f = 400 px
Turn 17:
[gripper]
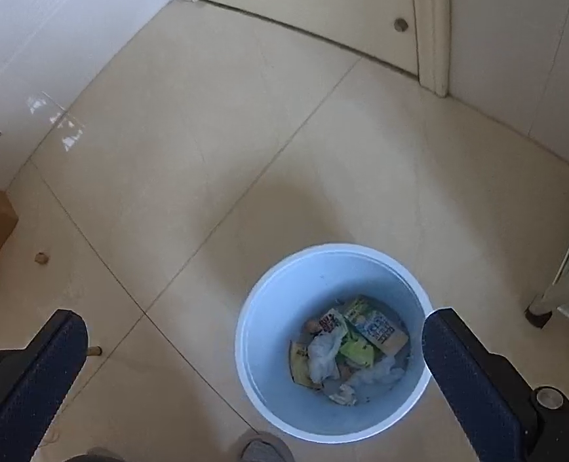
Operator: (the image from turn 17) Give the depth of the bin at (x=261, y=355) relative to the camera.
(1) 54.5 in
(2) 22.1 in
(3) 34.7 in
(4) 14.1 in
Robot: 2
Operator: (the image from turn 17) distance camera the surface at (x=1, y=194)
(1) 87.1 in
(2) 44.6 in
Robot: 2
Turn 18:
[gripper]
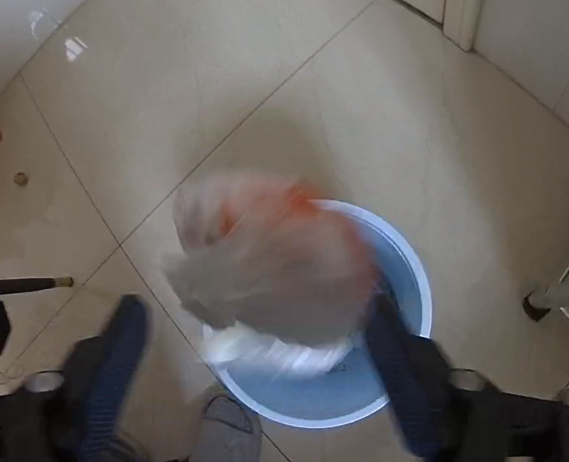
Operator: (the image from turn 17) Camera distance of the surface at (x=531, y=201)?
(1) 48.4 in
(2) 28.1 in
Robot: 2
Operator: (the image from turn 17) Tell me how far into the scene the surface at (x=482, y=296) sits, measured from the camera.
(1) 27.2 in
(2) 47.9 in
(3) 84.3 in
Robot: 1
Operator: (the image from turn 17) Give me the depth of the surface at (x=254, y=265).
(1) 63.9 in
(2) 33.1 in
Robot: 2
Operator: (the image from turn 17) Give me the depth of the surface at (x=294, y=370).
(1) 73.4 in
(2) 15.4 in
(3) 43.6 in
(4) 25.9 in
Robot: 4
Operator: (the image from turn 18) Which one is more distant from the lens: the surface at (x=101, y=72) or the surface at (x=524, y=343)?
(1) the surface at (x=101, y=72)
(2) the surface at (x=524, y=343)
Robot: 1
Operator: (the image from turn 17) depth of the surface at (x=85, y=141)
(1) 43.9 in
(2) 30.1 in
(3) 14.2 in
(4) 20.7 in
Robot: 1
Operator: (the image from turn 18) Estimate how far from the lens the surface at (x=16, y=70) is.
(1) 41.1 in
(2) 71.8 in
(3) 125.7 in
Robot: 1
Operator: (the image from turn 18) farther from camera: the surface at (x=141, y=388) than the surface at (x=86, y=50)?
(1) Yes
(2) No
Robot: 2
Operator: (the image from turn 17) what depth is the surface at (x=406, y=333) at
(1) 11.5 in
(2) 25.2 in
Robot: 2
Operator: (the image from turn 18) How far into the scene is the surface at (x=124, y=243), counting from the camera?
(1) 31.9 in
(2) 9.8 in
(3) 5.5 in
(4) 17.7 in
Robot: 1
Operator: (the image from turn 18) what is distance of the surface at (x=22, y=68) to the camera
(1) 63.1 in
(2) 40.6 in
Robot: 2
